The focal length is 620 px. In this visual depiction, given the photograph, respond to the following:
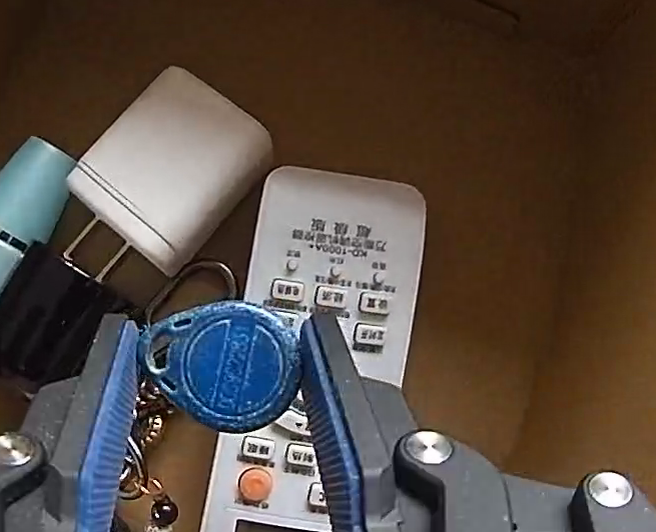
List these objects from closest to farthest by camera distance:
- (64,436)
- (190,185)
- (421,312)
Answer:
(64,436)
(190,185)
(421,312)

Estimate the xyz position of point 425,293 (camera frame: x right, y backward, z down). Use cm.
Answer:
(3.1, -19.4, 0.9)

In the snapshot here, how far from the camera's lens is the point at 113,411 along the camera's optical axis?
9.3 centimetres

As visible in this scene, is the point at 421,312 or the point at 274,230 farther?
the point at 421,312

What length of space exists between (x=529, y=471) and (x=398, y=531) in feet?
0.361

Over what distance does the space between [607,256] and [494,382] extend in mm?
53

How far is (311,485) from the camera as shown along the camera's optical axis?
0.533 ft

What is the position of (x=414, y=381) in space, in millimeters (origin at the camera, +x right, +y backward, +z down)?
(27, -189, 36)

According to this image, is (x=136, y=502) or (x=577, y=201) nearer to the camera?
(x=136, y=502)

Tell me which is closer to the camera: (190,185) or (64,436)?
(64,436)

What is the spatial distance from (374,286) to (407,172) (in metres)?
0.049

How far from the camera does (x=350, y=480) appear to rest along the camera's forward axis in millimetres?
82

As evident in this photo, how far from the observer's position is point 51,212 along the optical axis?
0.171 m

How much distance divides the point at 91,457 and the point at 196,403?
37mm

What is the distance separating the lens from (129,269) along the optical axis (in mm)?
176

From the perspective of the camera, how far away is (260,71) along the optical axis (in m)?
0.201

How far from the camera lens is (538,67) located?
0.689ft

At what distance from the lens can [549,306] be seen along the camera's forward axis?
19.6 centimetres

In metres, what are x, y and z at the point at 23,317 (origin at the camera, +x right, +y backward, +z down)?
(-0.079, -0.149, 0.016)

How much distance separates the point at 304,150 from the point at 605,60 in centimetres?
11.8

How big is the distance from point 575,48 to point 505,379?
0.121 meters

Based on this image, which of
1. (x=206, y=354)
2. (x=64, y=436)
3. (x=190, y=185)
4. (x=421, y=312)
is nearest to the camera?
(x=64, y=436)

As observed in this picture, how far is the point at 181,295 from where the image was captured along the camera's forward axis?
18.5 centimetres
